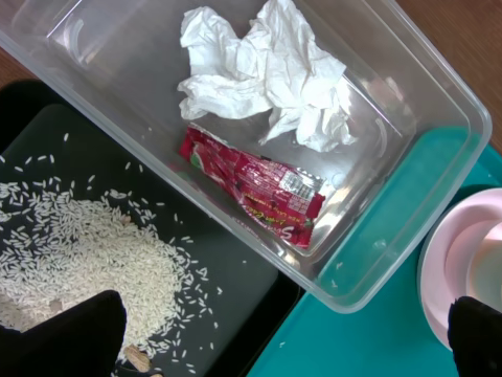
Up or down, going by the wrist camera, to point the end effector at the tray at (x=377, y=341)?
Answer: down
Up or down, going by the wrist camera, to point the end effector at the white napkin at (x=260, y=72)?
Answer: up
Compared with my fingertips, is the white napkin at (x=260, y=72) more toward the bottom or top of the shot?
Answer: top
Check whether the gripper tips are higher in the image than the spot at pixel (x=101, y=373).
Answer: yes
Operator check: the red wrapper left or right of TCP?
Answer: left
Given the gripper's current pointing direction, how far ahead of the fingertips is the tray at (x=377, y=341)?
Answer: 17.8 cm
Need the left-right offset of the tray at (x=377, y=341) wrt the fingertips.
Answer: 9.3 cm to the right
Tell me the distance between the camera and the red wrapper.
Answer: 30.3 cm
